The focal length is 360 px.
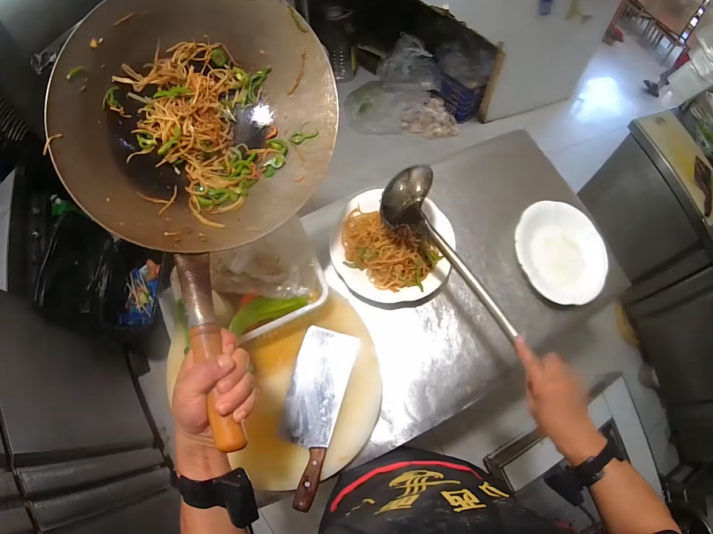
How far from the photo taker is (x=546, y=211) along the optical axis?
0.700 m

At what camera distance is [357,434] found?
0.566m

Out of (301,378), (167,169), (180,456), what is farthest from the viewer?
(301,378)

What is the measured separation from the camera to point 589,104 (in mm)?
2272

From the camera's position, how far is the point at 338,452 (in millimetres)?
550

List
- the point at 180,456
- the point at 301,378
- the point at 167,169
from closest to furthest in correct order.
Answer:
the point at 180,456
the point at 167,169
the point at 301,378

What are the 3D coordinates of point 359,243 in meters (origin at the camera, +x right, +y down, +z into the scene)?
(0.005, -0.044, 0.672)

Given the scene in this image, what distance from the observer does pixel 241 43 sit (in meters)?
0.452

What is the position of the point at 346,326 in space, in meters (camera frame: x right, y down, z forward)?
(-0.018, 0.106, 0.624)

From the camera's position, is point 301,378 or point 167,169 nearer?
point 167,169

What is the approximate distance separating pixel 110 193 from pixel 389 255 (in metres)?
0.468

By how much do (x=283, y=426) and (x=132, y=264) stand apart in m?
1.109

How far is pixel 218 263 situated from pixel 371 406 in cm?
36.1

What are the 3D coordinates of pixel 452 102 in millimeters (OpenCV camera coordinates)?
(549, -966, 1862)

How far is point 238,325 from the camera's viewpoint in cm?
57.2

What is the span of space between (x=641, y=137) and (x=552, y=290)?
852mm

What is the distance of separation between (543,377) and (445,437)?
3.579ft

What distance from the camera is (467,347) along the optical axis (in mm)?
644

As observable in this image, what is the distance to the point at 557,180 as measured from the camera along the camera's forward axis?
30.92 inches

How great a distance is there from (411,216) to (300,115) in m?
0.235

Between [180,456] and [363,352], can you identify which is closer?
[180,456]

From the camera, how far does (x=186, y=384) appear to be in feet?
0.983

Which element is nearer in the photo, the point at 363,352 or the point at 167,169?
the point at 167,169
